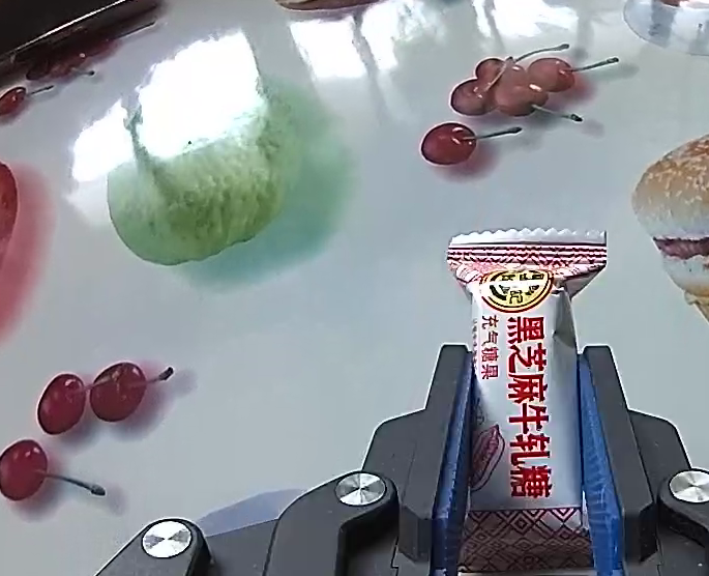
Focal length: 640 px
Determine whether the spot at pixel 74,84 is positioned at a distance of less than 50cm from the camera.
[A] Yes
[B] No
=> A
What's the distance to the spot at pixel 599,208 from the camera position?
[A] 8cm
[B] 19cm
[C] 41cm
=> B
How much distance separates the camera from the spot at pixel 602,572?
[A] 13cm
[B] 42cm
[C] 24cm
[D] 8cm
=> D
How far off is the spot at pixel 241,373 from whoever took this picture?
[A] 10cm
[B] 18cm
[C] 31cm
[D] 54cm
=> B
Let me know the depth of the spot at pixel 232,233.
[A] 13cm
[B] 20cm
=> B
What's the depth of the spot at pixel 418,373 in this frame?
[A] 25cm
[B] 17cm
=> B
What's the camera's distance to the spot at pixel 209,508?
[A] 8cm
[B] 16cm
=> B
